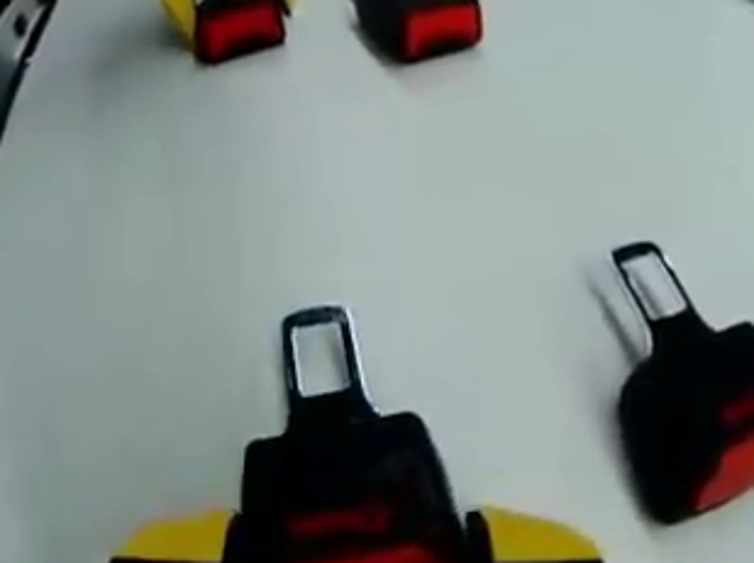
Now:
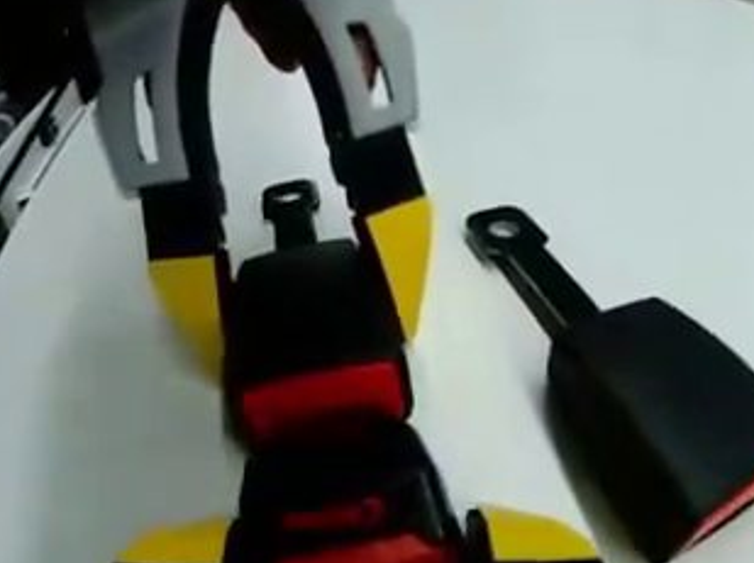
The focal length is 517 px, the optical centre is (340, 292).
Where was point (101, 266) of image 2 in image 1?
[111, 37]
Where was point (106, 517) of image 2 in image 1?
[135, 105]
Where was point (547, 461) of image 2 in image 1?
[355, 42]
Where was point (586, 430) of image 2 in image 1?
[370, 22]
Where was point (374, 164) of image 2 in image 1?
out of view
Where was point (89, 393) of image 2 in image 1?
[117, 74]
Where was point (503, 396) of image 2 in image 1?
[335, 28]
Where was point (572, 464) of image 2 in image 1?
[368, 42]
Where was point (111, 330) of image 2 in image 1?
[125, 53]
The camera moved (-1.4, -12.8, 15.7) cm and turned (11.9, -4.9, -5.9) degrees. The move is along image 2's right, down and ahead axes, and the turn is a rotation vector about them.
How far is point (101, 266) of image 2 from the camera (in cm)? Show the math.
Same point in image 1: (111, 37)
Lens distortion: too large to triangulate
Depth by eye ≈ 23.2 cm
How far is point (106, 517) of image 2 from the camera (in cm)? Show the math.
Same point in image 1: (135, 105)
Lens distortion: too large to triangulate
Depth by eye ≈ 13.4 cm
